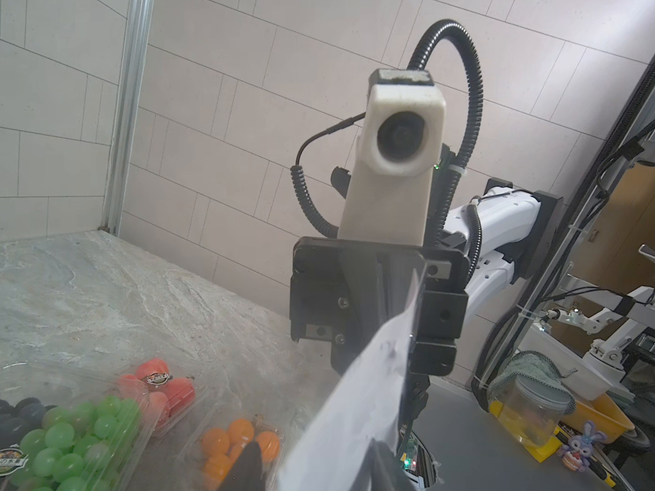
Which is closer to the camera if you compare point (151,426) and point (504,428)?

point (151,426)

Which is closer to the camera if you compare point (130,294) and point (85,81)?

point (130,294)

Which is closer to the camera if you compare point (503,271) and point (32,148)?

point (503,271)

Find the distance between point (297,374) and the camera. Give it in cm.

~53.2 cm

